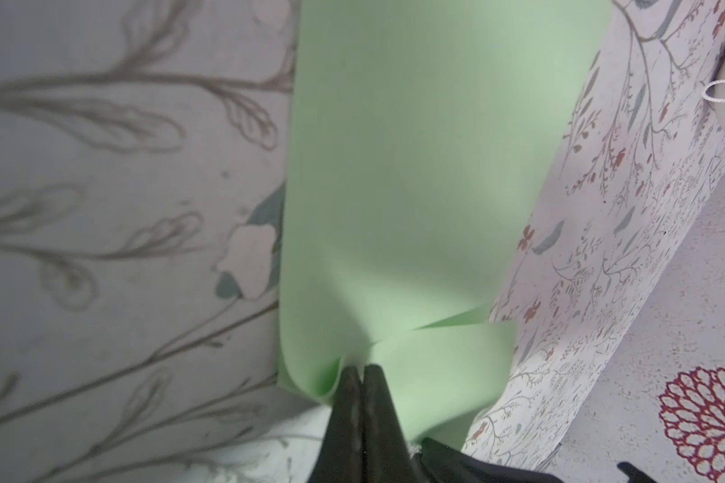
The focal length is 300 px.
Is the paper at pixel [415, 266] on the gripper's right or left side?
The answer is right.
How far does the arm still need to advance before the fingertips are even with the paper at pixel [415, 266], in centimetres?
That'd be 1.4 cm.
